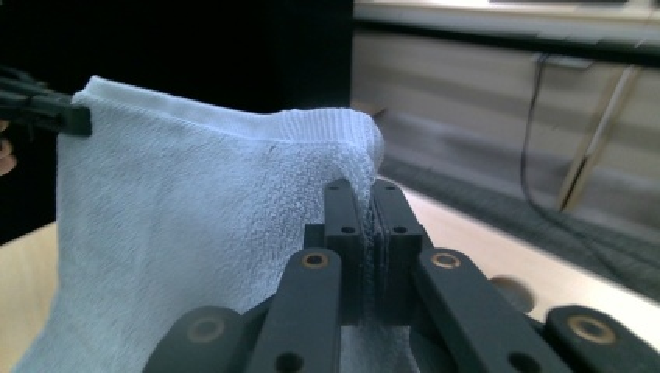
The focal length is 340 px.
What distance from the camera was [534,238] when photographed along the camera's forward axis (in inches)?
51.82

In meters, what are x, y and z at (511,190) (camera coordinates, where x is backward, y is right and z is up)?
(-1.521, 0.821, -0.019)

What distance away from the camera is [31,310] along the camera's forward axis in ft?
1.29

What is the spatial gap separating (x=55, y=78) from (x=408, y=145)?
5.161 feet

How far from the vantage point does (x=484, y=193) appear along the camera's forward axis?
5.099ft

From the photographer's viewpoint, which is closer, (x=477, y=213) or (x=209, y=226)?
(x=209, y=226)

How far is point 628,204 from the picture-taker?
133.6 cm

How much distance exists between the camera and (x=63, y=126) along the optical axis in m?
0.26

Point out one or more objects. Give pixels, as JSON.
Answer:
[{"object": "towel", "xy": [193, 210]}]

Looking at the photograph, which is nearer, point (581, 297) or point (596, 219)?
point (581, 297)

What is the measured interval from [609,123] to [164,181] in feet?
4.62

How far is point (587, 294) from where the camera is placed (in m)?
0.35

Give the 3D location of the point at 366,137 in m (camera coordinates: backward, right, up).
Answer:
(-0.136, 0.015, 0.019)

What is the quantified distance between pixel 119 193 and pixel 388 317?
0.22m

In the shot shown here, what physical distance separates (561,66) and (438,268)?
4.533 feet

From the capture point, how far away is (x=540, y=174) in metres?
1.53

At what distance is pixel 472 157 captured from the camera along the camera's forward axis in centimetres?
171.5

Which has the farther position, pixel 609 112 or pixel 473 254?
pixel 609 112
